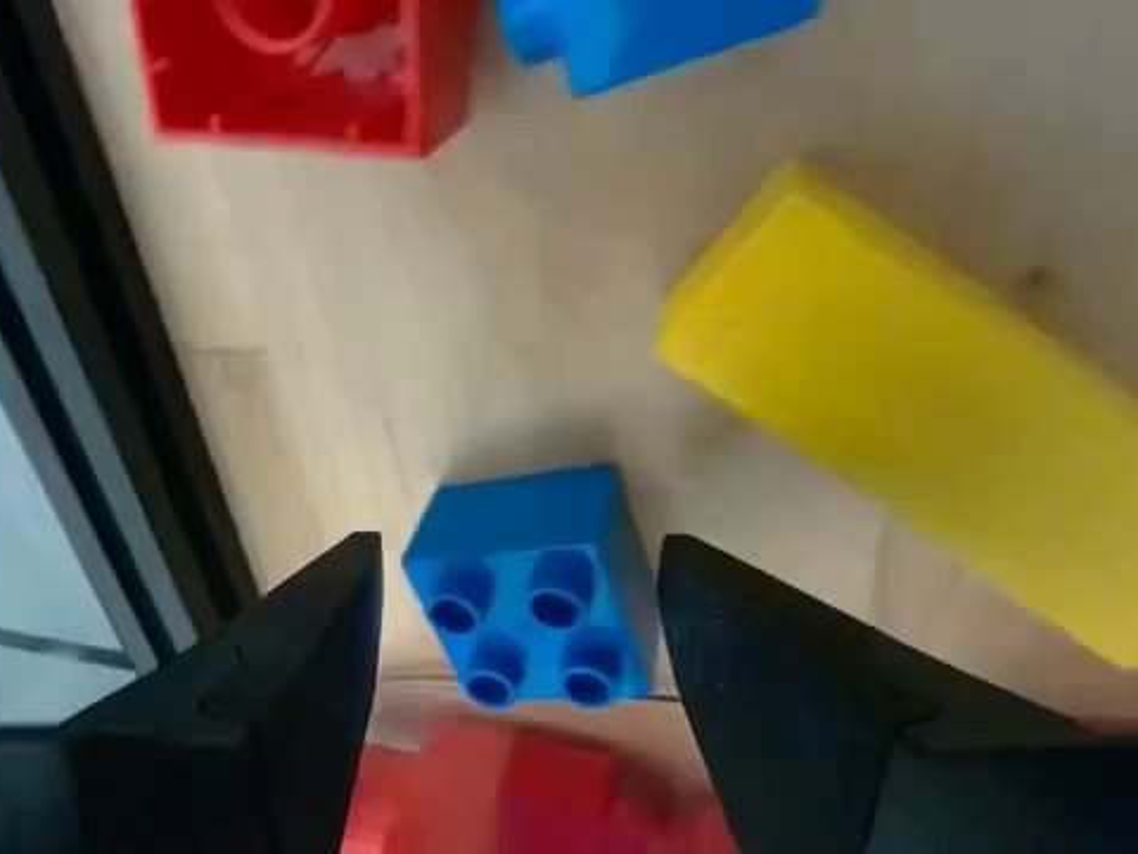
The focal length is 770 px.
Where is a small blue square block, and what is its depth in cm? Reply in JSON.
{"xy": [534, 589], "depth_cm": 10.4}
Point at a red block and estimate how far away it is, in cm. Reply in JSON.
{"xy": [304, 69], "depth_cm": 8.2}
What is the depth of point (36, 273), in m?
0.107
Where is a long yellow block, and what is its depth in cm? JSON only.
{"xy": [956, 432], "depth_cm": 8.4}
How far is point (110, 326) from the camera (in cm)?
12.2
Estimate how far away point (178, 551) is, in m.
0.136
